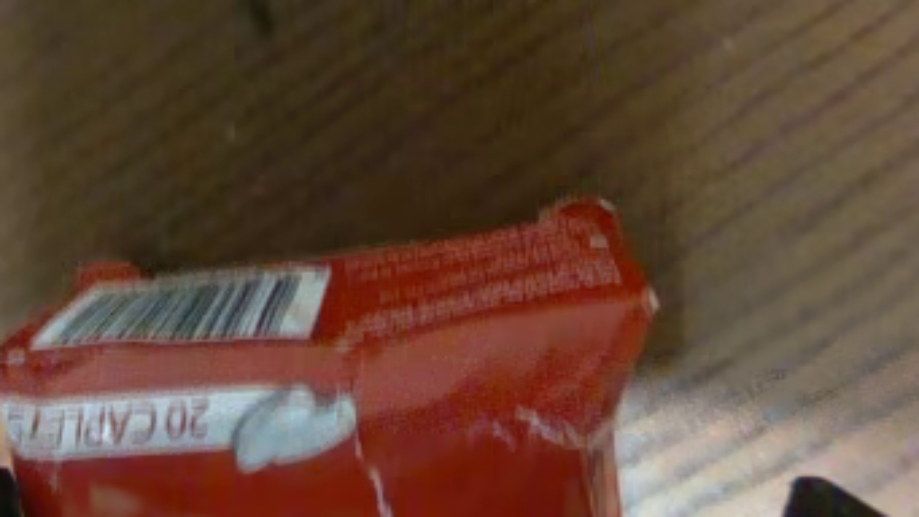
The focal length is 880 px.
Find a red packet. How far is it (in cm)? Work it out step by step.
Position in the image: (308, 429)
Endpoints: (14, 457), (610, 457)
Size in pixels = 610 - 14 = 596 px
Actual size ≈ 5.8 cm
Distance from the camera = focal length · actual size / size in pixels = 880 · 5.8 / 596 = 8.6 cm
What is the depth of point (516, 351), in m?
0.080
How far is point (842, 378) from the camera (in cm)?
11.5
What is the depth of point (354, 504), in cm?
7.9
